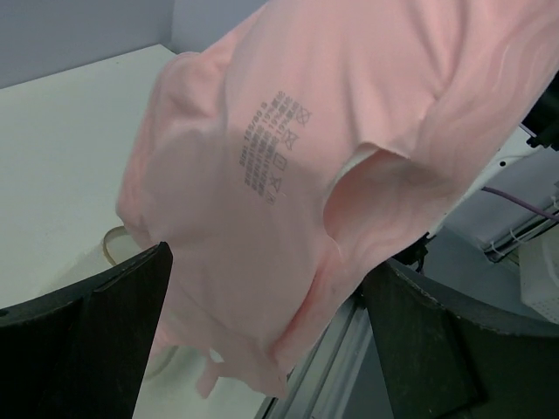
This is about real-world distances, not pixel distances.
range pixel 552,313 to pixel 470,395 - 34 in.
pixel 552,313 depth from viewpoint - 28 in.
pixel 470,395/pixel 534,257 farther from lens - Pixel 534,257.
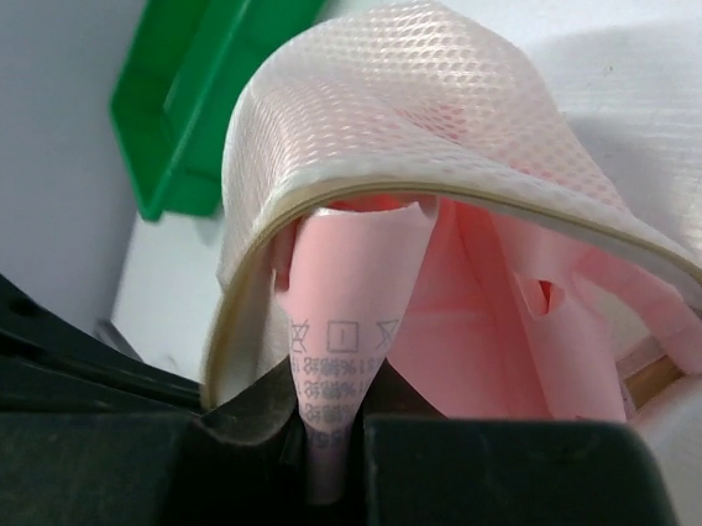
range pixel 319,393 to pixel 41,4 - 27 in.
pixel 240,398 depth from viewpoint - 3 in.
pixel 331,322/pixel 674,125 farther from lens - Pixel 674,125.
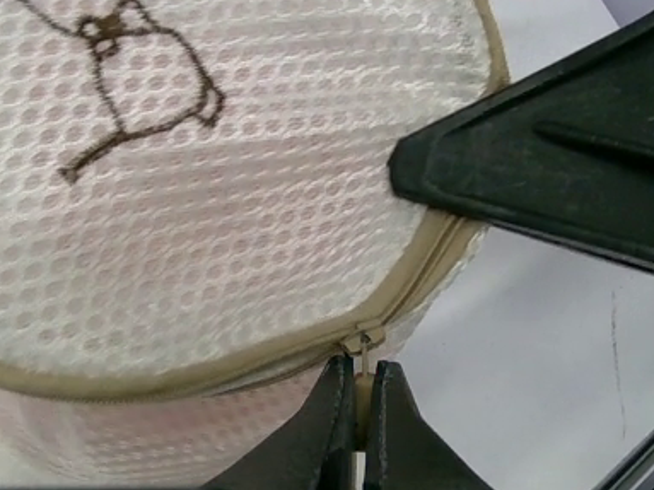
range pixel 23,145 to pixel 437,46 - 4 in.
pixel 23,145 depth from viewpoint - 6 in.
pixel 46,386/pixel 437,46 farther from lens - Pixel 437,46.
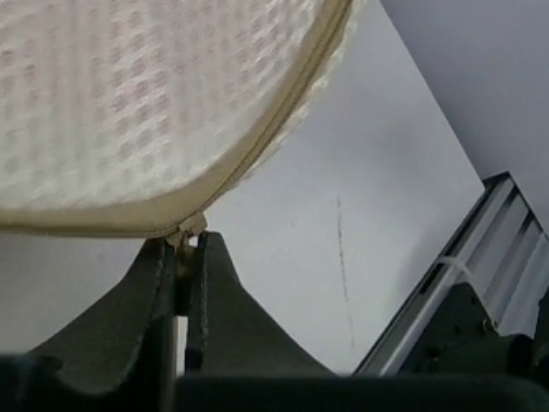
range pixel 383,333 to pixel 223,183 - 12 in.
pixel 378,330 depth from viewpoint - 17 in.
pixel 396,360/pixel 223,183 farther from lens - Pixel 396,360.
